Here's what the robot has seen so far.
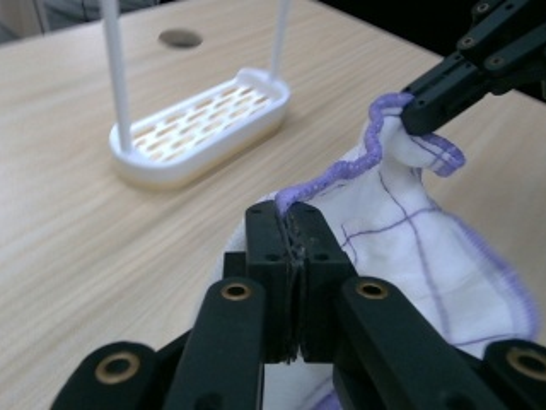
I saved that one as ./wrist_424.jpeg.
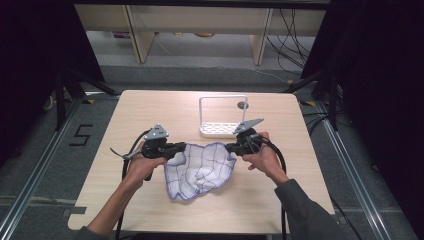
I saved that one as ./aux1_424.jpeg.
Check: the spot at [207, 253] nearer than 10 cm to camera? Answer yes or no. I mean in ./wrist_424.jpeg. no
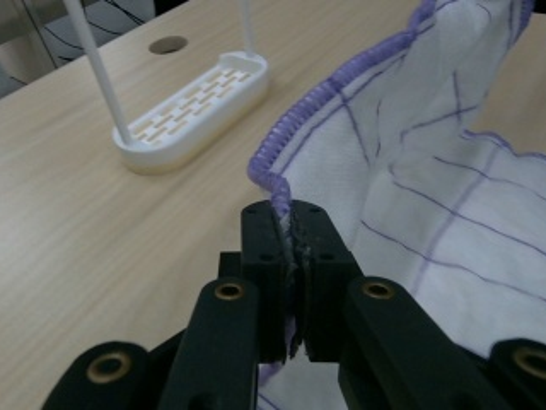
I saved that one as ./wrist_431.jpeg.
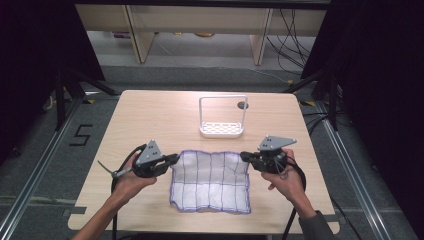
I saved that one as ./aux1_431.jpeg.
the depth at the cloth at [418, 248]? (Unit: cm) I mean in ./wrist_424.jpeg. 21.8
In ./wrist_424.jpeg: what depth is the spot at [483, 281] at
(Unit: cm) 21.2
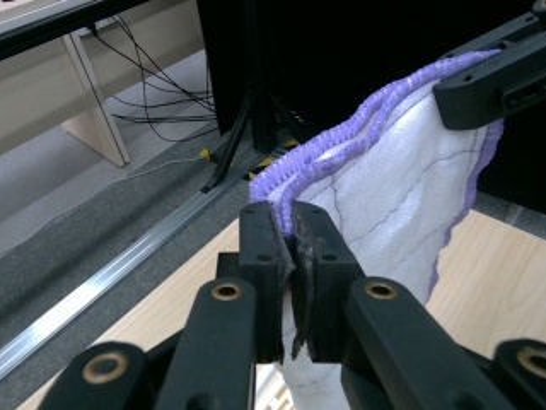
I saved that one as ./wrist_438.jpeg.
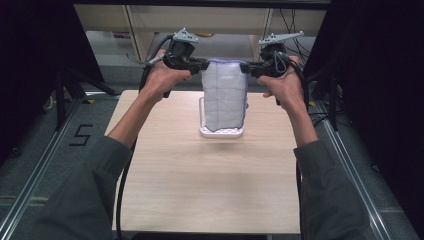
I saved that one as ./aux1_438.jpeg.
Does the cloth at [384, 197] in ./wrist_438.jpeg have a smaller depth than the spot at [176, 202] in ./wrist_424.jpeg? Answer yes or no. yes
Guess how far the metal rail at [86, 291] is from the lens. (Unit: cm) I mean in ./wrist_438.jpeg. 118.7
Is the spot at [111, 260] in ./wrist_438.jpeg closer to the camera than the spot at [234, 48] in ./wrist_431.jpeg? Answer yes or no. no
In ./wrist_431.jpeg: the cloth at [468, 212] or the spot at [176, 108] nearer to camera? cloth at [468, 212]
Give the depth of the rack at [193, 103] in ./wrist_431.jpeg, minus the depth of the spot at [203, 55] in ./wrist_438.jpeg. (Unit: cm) -193.8
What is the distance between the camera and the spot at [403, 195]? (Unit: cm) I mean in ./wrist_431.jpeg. 25.4
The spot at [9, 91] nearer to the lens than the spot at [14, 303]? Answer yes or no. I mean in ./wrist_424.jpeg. no
